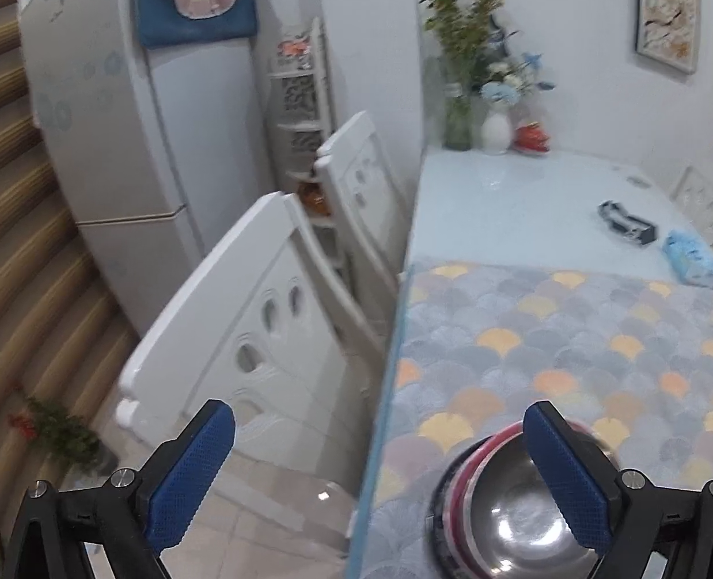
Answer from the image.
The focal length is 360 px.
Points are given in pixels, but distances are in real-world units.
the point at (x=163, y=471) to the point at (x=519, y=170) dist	100 cm
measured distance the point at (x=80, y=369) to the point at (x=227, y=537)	85 cm
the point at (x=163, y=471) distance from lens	7 cm
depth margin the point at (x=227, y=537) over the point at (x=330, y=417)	37 cm
